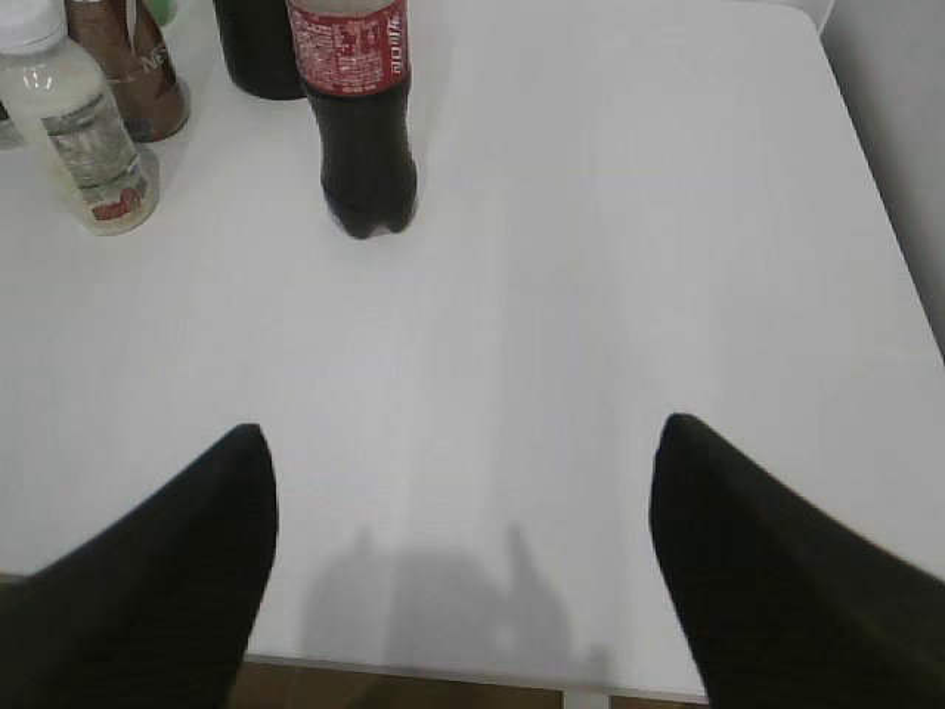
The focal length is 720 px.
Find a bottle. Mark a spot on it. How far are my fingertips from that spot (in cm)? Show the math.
Where the fingertips would meet: at (468, 479), depth: about 12.1 cm
Bottle: at (53, 87), depth: about 37.0 cm
Ahead = object depth - fingertip depth = 37.0 - 12.1 = 24.9 cm
Right of the fingertips: about -21.2 cm
Down from the fingertips: about -14.7 cm
Total distance = sqrt(ahead^2 + right^2 + down^2) = sqrt(24.9^2 + (-21.2)^2 + (-14.7)^2) = 35.9 cm
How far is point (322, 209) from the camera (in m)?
0.472
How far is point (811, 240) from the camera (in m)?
0.463
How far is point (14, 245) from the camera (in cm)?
45.0
